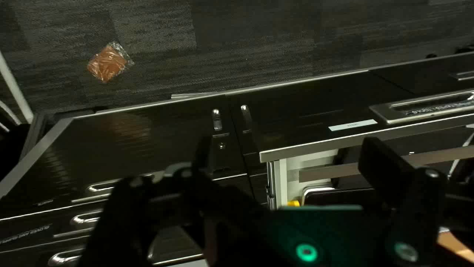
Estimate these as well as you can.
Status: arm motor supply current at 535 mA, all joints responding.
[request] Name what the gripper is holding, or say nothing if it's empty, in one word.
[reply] nothing
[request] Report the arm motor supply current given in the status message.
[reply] 535 mA
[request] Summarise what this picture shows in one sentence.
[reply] A dark gripper with a glowing green light hangs over glossy black cabinets with metal handles, and a small clear packet with orange-brown contents lies on the grey patterned floor.
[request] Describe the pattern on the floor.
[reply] dark grey streaky patchwork
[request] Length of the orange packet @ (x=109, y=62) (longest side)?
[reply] 18.6 cm
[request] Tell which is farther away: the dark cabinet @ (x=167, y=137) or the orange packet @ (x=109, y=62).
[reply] the orange packet
